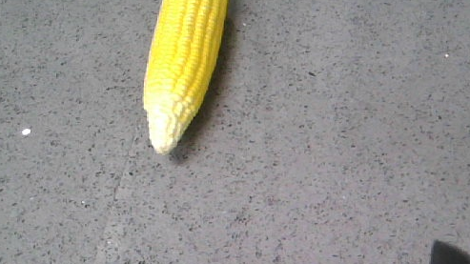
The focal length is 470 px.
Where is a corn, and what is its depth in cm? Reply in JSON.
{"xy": [187, 39], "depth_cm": 32.4}
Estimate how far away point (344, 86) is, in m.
0.353
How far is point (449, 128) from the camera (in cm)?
32.6
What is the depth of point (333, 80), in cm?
35.6
